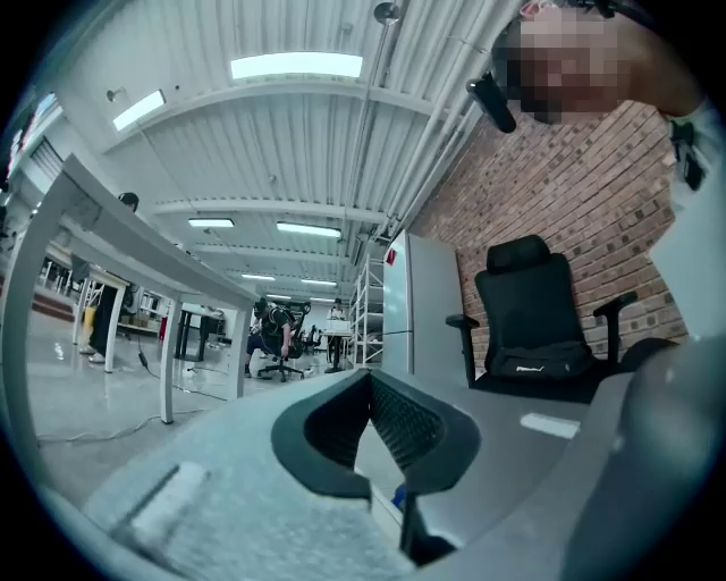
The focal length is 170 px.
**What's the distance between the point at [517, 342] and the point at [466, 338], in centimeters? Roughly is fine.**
Looks like 28 centimeters.

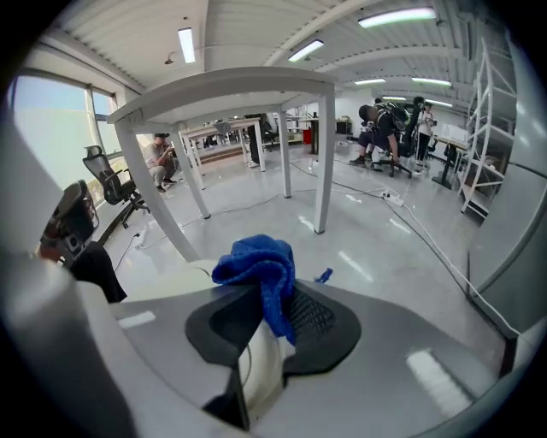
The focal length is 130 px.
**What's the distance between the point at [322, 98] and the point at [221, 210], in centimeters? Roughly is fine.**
Looks like 105 centimeters.

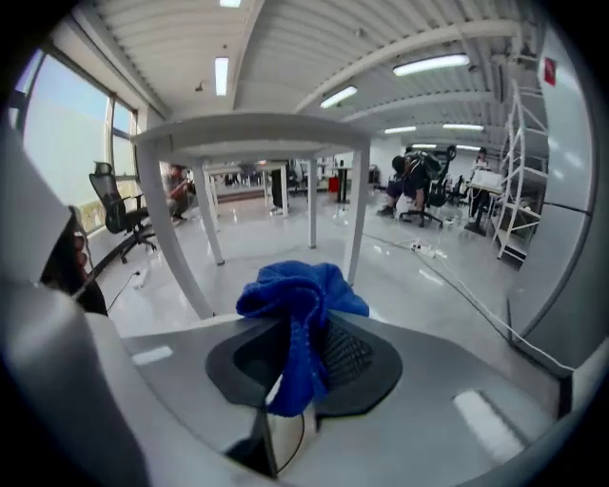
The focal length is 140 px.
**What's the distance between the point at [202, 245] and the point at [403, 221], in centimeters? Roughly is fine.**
Looks like 249 centimeters.

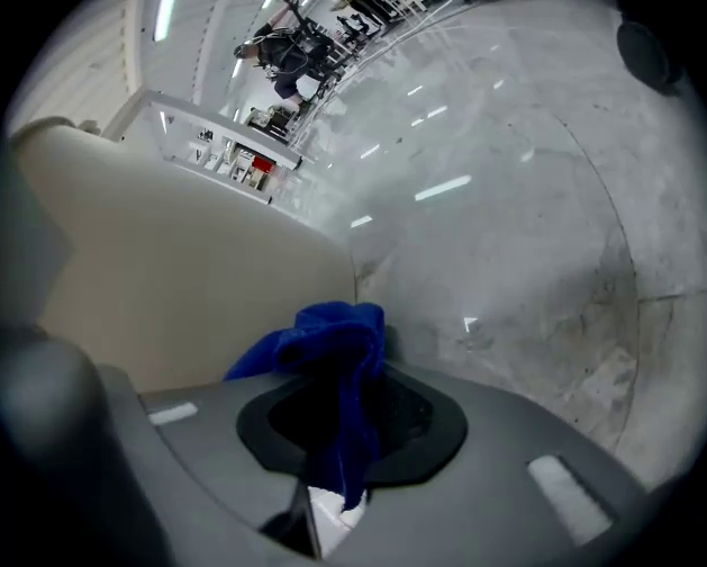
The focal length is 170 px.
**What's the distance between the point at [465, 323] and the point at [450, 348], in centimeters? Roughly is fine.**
Looks like 2 centimeters.

